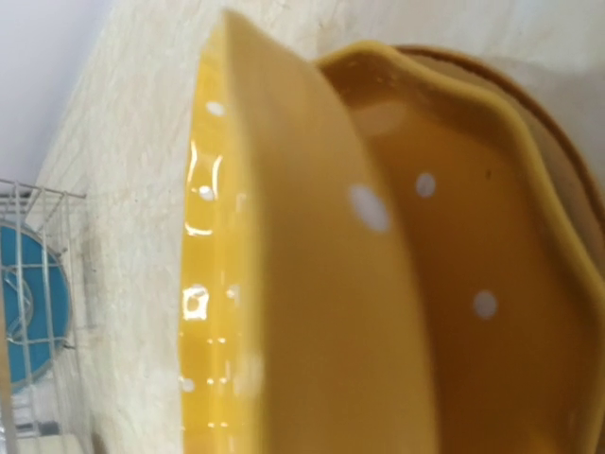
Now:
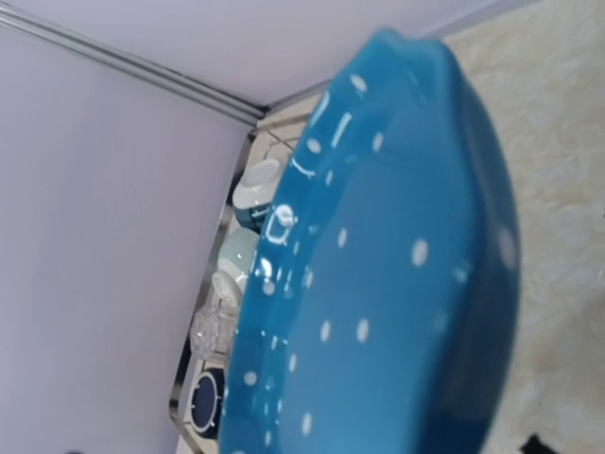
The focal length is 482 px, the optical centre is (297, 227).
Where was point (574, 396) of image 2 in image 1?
[156, 361]
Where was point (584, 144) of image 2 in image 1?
[122, 145]
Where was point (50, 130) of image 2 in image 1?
out of view
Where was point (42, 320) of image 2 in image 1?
out of view
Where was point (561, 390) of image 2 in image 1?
[151, 358]
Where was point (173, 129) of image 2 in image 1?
out of view
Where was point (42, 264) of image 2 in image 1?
out of view
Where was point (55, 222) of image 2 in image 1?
out of view
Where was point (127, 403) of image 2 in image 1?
out of view
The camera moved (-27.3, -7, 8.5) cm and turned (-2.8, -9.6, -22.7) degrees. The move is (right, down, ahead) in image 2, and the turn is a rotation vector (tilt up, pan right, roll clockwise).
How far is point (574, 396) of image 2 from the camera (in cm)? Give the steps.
In image 1: (156, 361)
Lens distortion: too large to triangulate
Estimated depth: about 30.1 cm
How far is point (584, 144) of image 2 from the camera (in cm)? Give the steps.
In image 1: (122, 145)
Lens distortion: too large to triangulate
Estimated depth: about 34.8 cm
